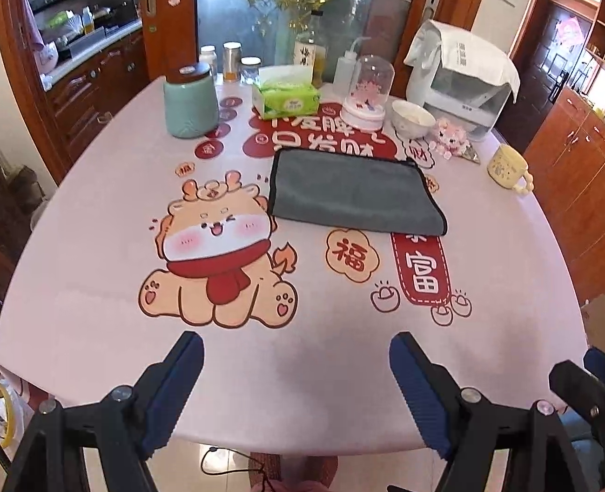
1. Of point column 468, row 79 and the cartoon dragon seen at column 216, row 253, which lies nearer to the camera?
the cartoon dragon seen at column 216, row 253
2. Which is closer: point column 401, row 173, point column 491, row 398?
point column 491, row 398
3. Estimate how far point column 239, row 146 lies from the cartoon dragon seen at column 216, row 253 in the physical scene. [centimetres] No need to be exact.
about 25 cm
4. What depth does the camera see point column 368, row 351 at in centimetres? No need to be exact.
about 33 cm
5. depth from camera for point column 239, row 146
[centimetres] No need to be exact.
about 52 cm
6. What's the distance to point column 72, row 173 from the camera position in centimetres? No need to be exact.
about 45 cm
